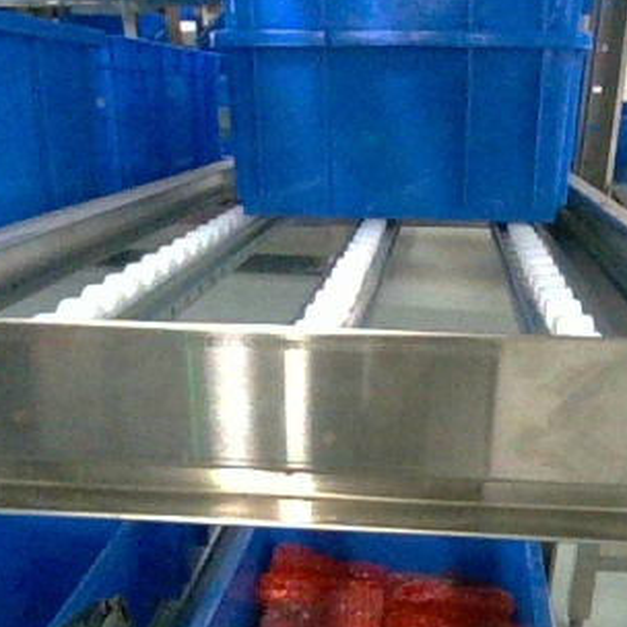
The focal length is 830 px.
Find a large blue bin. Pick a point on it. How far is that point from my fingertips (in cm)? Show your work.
Where the fingertips would meet: pixel (455, 622), depth ≈ 10.1 cm
Large blue bin: pixel (407, 56), depth ≈ 75.2 cm
Forward = object depth − fingertip depth = 75.2 − 10.1 = 65.1 cm
Right of the fingertips ≈ 1.5 cm
Down from the fingertips ≈ -36.9 cm
Total distance = √(forward² + right² + down²) = √(65.1² + 1.5² + (-36.9)²) = 74.8 cm
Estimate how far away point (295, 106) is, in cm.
78.4
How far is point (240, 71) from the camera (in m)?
0.767
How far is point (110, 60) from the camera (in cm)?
81.7
